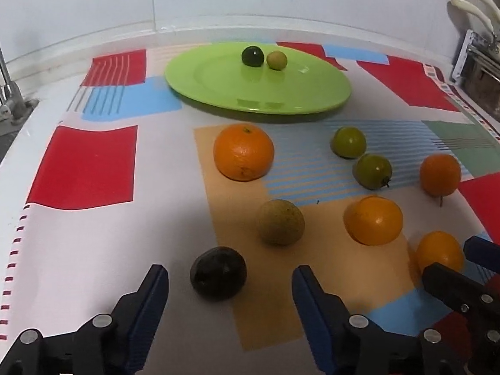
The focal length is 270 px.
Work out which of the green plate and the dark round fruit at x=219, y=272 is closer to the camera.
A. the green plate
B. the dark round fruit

B

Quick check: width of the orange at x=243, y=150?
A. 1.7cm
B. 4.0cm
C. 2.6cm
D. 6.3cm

B

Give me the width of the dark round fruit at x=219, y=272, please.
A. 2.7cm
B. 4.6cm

A

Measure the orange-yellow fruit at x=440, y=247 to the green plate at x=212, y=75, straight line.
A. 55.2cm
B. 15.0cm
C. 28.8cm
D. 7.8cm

C

